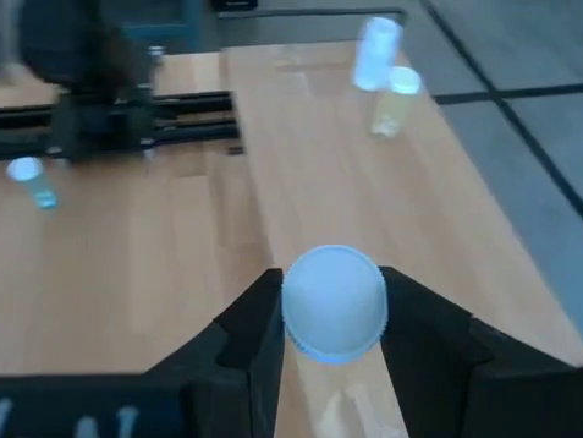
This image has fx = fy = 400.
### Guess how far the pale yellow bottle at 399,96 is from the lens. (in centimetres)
32.3 cm or so.

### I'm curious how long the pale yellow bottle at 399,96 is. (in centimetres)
That's around 6.4 cm.

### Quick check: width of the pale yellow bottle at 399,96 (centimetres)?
About 3.0 cm across.

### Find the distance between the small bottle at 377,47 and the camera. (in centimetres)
Roughly 36.5 cm.

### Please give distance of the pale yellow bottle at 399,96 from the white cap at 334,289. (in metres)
The distance is about 0.268 m.

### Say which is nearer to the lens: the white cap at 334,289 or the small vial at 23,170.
The white cap, it seems.

